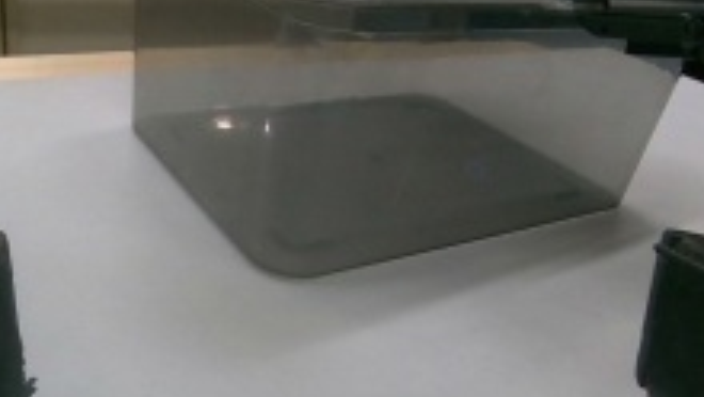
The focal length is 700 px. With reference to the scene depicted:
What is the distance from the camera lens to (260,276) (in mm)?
267

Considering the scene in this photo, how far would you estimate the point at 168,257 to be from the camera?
0.866ft

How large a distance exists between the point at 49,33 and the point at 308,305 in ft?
4.708

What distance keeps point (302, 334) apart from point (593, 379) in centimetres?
10.4

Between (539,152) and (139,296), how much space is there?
7.11 inches

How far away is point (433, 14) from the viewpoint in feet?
0.788

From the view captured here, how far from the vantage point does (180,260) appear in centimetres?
26.4

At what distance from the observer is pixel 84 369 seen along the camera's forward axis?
20.4 cm

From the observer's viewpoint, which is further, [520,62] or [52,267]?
[520,62]

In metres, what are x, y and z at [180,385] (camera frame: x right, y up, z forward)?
(-0.053, -0.058, 0.208)

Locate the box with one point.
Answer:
(379, 104)

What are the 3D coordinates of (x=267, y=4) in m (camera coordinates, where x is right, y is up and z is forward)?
(-0.029, 0.064, 0.231)

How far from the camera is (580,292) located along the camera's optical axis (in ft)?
1.001

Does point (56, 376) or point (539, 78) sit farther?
point (539, 78)

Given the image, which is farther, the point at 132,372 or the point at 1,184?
the point at 1,184

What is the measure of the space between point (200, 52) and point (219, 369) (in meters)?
0.130

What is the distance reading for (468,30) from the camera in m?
0.252

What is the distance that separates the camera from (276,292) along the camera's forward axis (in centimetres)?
25.9
